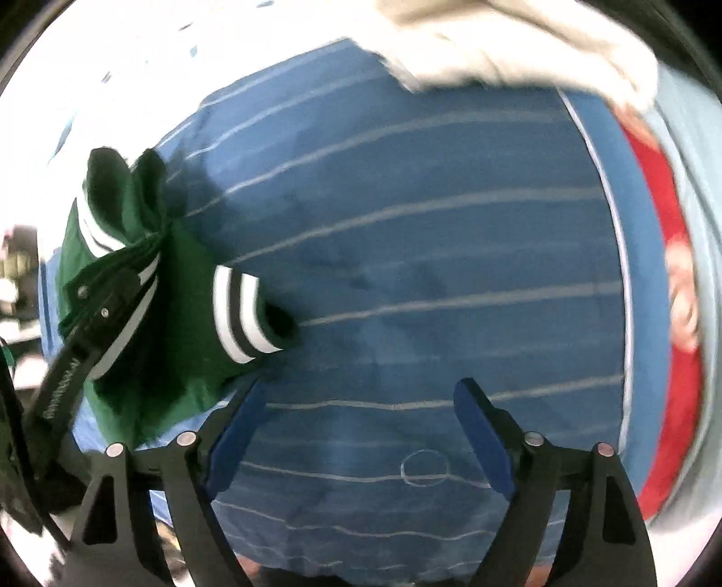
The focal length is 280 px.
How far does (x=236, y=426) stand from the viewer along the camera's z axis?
80mm

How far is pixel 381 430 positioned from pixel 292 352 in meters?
0.087

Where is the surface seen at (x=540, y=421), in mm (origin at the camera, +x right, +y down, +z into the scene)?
(126, 79, 151)

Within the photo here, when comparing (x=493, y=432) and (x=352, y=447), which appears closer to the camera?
(x=493, y=432)

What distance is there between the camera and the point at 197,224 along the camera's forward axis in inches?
9.48

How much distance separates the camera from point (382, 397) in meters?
0.184

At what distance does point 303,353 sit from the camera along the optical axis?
20.2cm

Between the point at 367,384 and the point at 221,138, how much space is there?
0.939ft

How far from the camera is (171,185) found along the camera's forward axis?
25.8 cm

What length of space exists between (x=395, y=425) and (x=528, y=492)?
139 mm

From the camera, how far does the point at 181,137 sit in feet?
0.851

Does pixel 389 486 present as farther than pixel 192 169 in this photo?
No

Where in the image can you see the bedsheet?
[429,271]

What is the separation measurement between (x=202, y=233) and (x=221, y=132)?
118 mm

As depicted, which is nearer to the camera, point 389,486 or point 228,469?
point 228,469

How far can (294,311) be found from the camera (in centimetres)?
20.4

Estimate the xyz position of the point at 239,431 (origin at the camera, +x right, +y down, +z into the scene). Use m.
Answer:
(-0.041, 0.043, 0.082)

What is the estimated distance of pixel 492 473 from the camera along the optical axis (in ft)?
0.229
